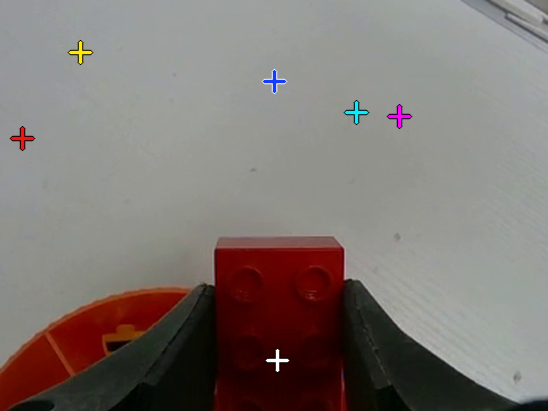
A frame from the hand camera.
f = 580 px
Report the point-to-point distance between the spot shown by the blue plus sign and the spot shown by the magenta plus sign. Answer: 7.5cm
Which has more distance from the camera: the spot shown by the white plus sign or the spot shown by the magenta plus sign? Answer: the spot shown by the magenta plus sign
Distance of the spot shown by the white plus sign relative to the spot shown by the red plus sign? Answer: 25.4cm
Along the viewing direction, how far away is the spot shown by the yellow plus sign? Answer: 35.1cm
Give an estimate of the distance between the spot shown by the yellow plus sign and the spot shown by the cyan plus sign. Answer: 16.7cm
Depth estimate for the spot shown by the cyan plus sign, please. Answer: 33.1cm
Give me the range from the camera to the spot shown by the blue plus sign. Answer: 33.9cm
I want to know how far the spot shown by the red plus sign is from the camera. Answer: 33.6cm
